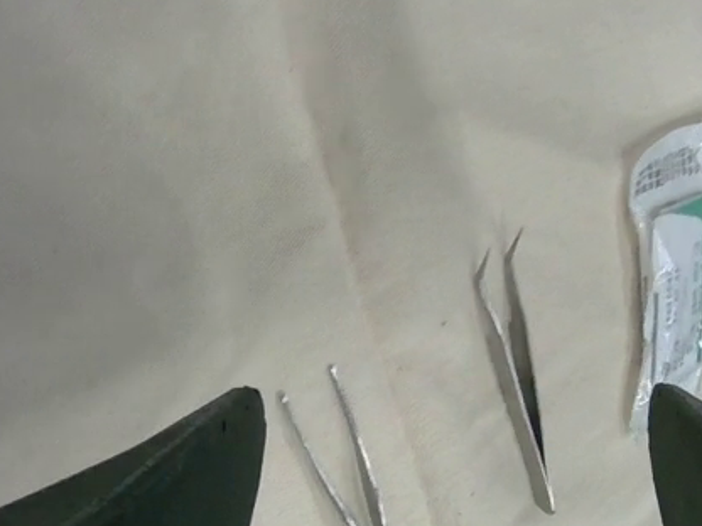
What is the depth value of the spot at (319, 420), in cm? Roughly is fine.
20
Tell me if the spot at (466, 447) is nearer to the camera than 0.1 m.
Nope.
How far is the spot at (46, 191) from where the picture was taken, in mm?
149
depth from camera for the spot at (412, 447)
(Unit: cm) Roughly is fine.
22
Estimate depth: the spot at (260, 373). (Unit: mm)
185
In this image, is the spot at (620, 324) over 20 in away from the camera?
Nope.
